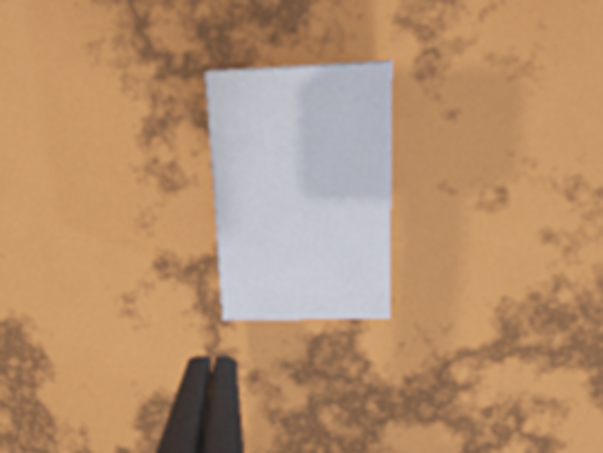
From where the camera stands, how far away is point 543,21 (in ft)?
0.47

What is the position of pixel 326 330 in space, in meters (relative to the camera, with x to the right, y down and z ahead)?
(0.007, 0.033, 0.167)

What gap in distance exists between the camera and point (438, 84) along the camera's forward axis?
148mm

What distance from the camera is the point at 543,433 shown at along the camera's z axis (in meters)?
0.17

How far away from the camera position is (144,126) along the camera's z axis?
15.1 cm

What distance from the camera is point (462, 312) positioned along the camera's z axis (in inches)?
6.49

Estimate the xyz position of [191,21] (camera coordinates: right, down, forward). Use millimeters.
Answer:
(-32, -58, 144)

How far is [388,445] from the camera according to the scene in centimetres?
17.6

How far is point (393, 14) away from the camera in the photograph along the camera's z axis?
0.14 meters

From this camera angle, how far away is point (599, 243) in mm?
160
